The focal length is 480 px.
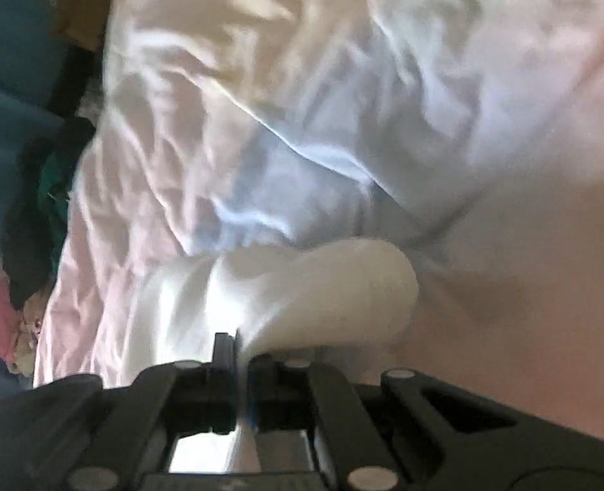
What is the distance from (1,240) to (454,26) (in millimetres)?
1559

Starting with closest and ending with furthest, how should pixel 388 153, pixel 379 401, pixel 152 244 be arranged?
pixel 379 401 < pixel 388 153 < pixel 152 244

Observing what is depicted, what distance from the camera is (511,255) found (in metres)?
0.219

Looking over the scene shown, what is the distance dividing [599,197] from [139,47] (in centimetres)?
58.0

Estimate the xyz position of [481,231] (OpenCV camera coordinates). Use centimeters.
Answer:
(9.2, -0.7, 23.4)

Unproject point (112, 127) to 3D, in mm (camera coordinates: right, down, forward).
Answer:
(-250, -158, 594)

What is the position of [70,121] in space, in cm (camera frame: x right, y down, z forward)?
(-68.7, -37.4, 129.4)

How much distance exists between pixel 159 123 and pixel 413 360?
1.327ft

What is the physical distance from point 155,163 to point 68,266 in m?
0.201

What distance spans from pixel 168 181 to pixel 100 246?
139 millimetres

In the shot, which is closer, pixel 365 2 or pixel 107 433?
pixel 107 433

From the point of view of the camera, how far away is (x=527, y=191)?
221mm

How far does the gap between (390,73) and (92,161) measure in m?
0.450

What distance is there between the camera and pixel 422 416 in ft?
0.247

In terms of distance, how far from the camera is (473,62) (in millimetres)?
258

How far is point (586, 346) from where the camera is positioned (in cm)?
17.9

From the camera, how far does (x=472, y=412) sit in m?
0.079

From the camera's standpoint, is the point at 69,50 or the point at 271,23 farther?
the point at 69,50

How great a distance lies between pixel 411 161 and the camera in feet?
0.899

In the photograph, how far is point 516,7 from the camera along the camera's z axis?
0.785 feet

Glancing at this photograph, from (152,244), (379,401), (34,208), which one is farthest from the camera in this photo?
(34,208)

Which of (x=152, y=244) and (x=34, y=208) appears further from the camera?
(x=34, y=208)

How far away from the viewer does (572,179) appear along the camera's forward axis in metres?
0.204
